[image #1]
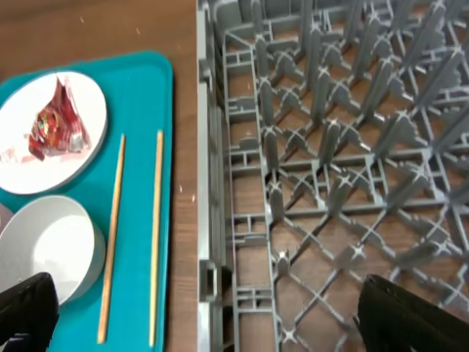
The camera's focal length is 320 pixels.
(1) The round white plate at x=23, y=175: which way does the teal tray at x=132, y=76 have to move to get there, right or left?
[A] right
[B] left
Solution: [B] left
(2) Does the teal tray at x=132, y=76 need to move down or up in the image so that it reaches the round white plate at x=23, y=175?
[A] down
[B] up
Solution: [A] down
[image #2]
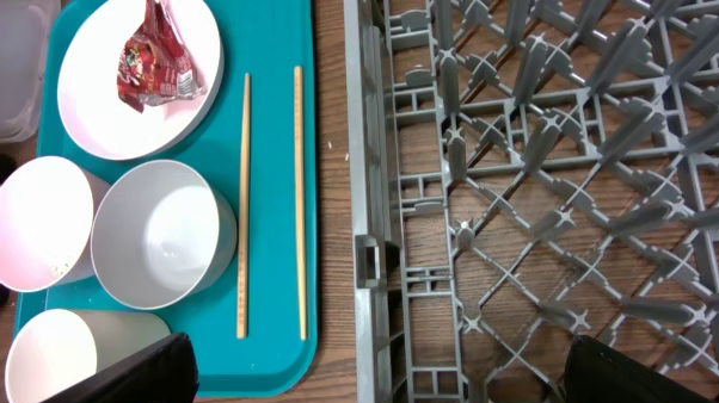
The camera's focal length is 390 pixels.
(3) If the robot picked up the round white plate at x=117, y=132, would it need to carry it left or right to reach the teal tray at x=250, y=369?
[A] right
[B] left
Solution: [A] right
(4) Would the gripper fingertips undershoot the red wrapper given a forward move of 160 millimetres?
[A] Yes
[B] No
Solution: [A] Yes
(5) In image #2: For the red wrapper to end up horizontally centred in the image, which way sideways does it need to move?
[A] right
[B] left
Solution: [A] right
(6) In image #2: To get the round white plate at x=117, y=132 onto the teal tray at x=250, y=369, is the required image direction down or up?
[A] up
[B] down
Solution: [B] down
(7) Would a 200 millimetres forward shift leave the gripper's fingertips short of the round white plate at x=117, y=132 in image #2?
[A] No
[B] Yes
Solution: [B] Yes
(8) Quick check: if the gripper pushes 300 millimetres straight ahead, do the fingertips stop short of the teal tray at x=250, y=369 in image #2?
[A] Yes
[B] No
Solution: [B] No
